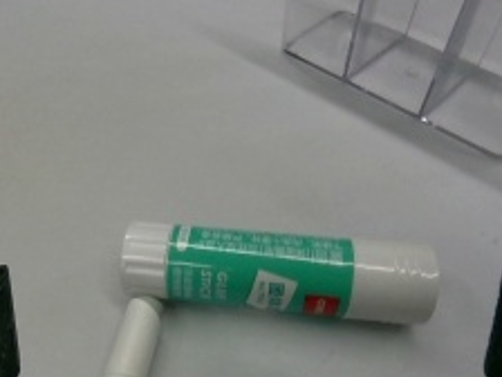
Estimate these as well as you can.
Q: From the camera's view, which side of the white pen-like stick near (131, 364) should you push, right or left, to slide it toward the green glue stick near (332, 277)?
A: left
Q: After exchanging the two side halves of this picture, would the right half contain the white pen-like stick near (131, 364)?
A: yes
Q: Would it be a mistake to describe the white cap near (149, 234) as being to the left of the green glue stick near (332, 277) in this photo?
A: no
